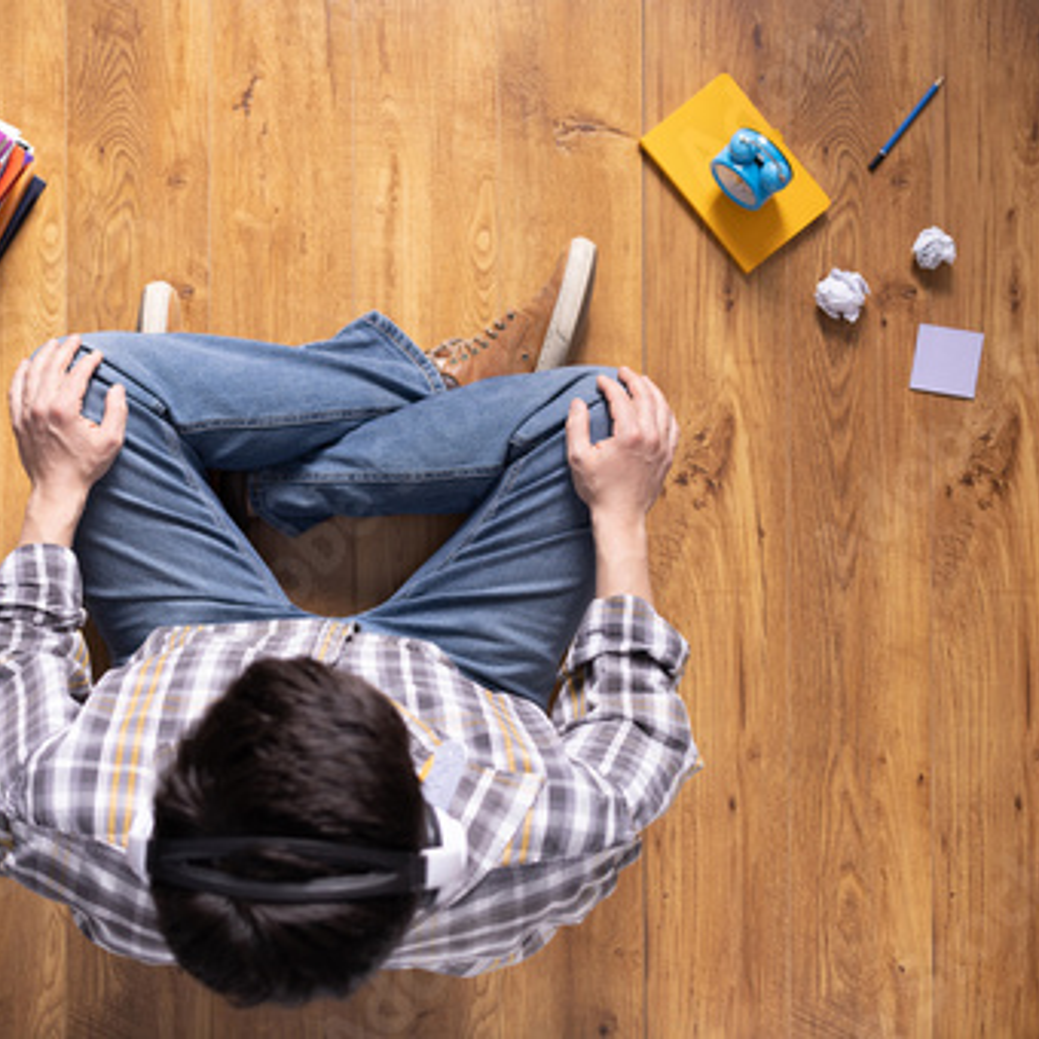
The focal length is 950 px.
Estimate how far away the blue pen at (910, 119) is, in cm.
130.2
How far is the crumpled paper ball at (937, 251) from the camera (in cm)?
128.9
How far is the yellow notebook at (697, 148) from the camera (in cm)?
129.4
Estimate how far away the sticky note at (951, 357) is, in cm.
131.3
